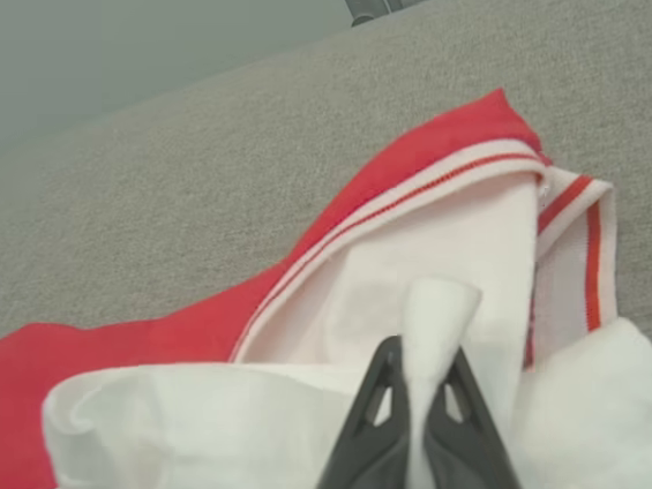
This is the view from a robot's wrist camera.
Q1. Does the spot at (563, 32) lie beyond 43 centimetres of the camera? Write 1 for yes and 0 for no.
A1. 0

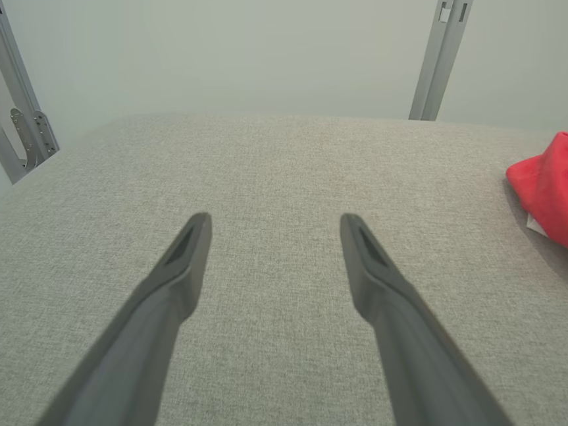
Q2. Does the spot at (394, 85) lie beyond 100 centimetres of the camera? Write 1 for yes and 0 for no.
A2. 0

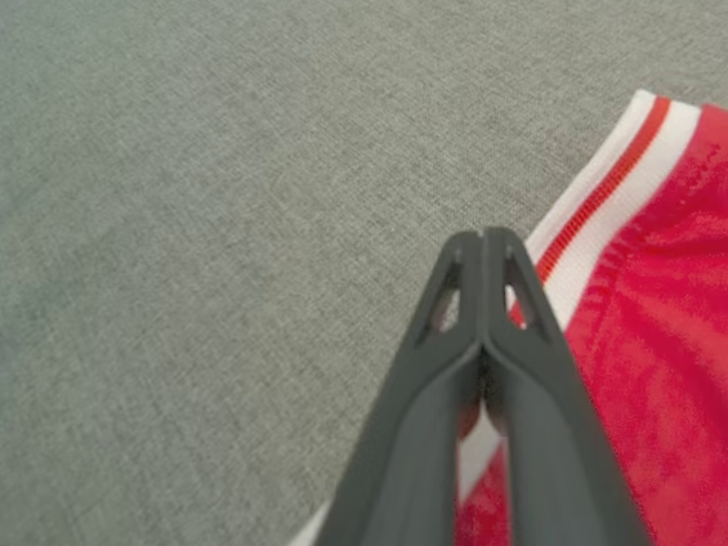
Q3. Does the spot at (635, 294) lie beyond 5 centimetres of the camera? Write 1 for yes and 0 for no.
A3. 1

